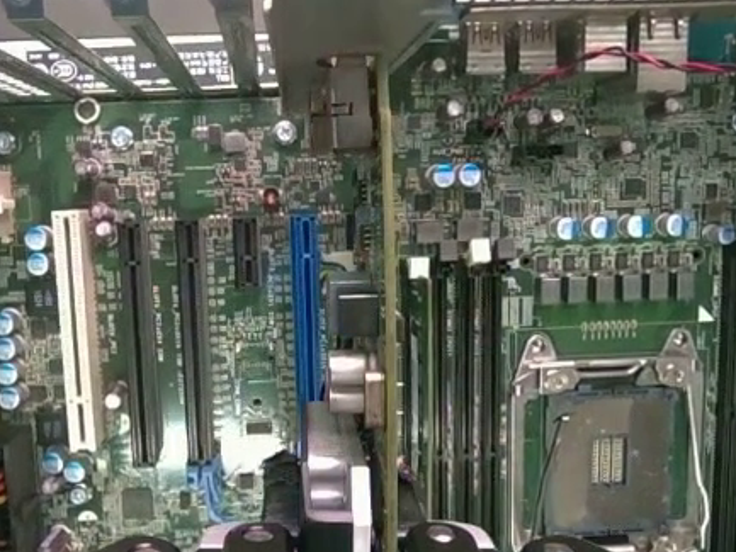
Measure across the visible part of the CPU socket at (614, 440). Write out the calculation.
Actual size ≈ 7.3 cm
Edge pixels: (509, 444), (691, 438)
Apparent size = sqrt((691 - 509)^2 + (444 - 438)^2) = 182 px
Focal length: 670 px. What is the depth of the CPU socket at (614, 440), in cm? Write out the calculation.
Depth = focal length * actual size / apparent size = 670 * 7.3 / 182 = 26.9 cm
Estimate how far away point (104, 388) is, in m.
0.24
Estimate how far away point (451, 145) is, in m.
0.24
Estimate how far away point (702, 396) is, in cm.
25.8
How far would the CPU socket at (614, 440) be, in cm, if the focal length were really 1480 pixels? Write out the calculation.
Depth = focal length * actual size / apparent size = 1480 * 7.3 / 182 = 59.4 cm
